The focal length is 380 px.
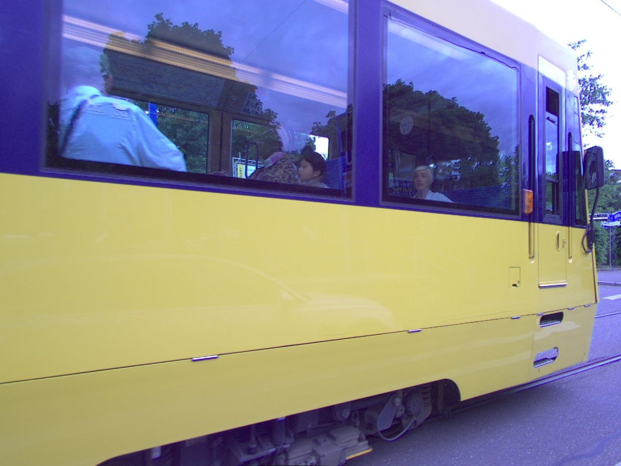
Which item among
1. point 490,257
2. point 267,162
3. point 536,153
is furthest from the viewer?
point 536,153

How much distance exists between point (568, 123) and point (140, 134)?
143 inches

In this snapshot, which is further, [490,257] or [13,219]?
[490,257]

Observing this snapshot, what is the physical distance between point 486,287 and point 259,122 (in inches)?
78.4

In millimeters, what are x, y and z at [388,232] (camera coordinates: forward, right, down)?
(2343, 469, -2)

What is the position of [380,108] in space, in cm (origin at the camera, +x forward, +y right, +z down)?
(213, 38, -66)

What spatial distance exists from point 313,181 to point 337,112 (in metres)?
0.39

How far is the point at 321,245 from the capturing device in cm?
206

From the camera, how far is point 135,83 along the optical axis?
1540 millimetres

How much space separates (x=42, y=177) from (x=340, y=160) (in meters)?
1.43

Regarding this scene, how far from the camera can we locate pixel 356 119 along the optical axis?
2.19 m

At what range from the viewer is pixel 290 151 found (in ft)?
7.89

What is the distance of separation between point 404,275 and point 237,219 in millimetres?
1162

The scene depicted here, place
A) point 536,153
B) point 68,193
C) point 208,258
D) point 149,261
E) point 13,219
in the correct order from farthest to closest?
1. point 536,153
2. point 208,258
3. point 149,261
4. point 68,193
5. point 13,219

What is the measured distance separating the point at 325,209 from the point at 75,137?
120 centimetres

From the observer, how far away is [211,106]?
159 cm

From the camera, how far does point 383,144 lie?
2212 mm

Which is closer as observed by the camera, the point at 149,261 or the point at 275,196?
the point at 149,261

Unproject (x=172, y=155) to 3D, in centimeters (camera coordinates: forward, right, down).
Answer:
(152, -56, -30)

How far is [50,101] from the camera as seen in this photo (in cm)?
142

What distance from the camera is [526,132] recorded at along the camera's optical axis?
3.25m

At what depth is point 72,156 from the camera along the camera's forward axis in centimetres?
141

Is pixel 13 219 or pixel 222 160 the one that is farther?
pixel 222 160
